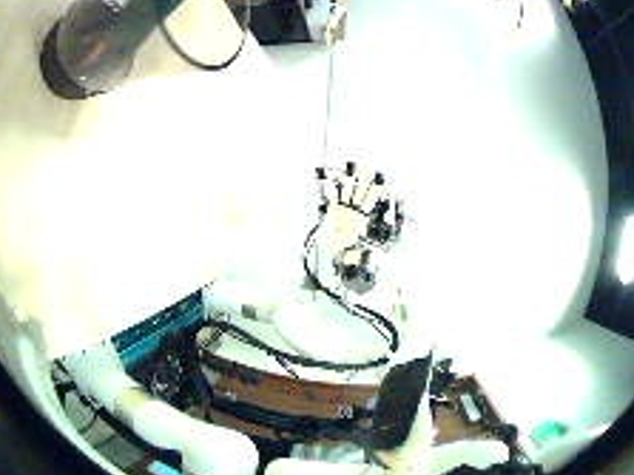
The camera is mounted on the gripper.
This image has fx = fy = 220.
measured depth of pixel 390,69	1109 mm
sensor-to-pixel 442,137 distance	1175 mm
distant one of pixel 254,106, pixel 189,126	pixel 254,106
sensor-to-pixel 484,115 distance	1073 mm
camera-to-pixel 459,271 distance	1363 mm
